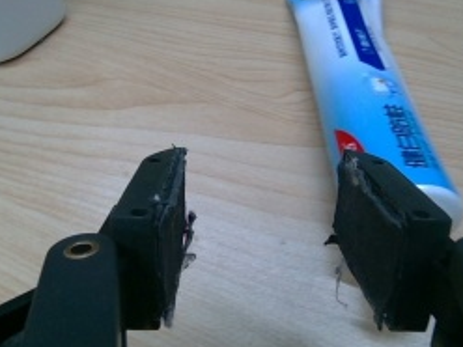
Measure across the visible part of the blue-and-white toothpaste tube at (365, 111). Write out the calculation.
Actual size ~ 3.4 cm
Opposite edges: (323, 127), (407, 97)
Apparent size = sqrt((407 - 323)**2 + (127 - 97)**2) = 89 px
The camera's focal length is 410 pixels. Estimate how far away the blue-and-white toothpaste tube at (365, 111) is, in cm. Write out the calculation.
Distance from the camera = focal length * actual size / apparent size = 410 * 3.4 / 89 = 15.7 cm
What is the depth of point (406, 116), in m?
0.145
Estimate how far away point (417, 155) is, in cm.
13.2
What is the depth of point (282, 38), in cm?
23.7
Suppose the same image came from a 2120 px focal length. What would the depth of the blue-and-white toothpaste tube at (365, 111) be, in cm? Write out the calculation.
Distance from the camera = focal length * actual size / apparent size = 2120 * 3.4 / 89 = 81.0 cm
